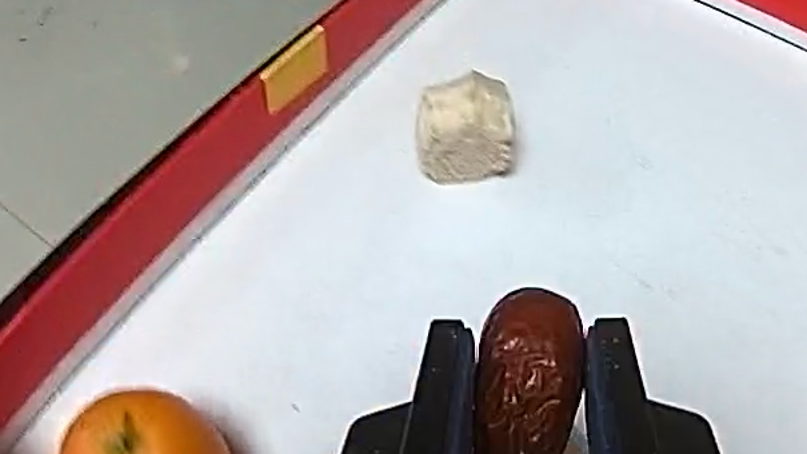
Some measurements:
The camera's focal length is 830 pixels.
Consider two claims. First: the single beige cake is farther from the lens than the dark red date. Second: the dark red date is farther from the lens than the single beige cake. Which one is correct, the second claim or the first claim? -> the first claim
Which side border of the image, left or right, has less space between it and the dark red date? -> right
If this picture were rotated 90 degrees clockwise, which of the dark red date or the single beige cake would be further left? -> the dark red date
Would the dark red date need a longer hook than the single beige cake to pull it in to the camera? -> no
